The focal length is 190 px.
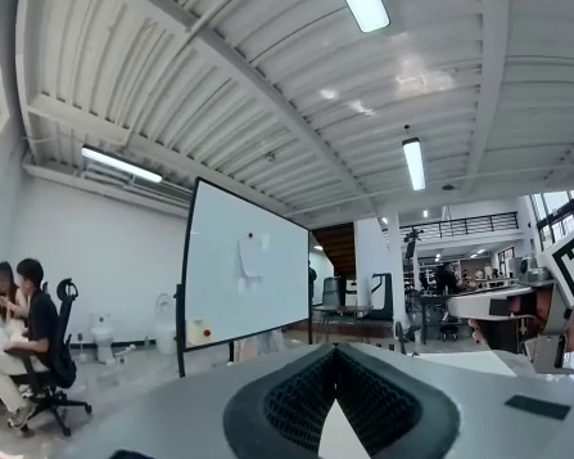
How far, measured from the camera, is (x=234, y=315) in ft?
3.64

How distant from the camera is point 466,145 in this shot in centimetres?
187.0

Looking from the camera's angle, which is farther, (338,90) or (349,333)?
(349,333)

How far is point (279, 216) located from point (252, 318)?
83.1cm

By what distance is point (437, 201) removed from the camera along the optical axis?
10.421ft

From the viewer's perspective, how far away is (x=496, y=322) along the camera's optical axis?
135 mm

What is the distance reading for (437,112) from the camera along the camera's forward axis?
5.162 feet

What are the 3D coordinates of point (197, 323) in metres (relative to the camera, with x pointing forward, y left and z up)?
(0.898, 0.463, -0.449)

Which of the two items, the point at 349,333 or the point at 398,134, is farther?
the point at 349,333

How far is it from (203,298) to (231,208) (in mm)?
564

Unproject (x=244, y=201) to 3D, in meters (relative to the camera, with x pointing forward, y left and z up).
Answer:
(1.359, 0.291, 0.193)

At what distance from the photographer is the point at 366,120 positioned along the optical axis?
1.95 metres

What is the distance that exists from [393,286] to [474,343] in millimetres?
1873

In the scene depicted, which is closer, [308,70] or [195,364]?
[308,70]

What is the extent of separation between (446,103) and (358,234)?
3379 mm

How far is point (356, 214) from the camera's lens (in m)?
4.28

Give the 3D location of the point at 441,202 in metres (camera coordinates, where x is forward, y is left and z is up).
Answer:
(3.124, -3.049, 0.623)

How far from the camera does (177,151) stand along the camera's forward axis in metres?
2.67

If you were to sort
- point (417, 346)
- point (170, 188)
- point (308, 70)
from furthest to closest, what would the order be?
point (170, 188)
point (417, 346)
point (308, 70)

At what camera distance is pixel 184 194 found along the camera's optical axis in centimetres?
366.3

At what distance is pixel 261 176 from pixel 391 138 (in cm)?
212.4

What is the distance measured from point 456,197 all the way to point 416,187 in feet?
4.60

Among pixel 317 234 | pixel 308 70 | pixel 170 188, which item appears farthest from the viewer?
pixel 317 234
